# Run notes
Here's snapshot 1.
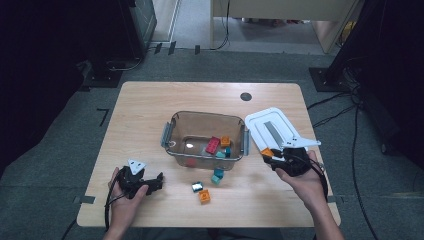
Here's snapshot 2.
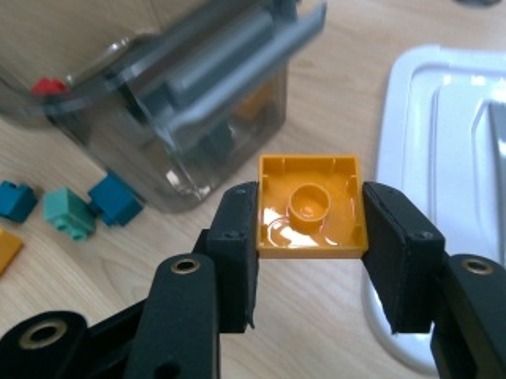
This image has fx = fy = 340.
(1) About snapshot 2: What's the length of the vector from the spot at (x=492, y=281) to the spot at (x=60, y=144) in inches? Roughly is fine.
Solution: 12 inches
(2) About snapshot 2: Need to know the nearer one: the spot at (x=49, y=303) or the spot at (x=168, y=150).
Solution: The spot at (x=168, y=150)
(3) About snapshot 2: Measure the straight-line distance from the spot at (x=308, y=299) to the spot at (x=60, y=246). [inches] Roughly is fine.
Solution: 7 inches
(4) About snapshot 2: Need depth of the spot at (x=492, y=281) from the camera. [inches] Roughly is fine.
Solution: 2 inches
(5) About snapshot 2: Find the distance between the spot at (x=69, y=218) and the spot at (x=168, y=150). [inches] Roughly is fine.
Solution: 4 inches
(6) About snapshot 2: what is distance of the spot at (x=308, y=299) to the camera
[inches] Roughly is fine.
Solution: 8 inches
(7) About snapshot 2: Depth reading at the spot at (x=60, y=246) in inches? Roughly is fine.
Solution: 10 inches
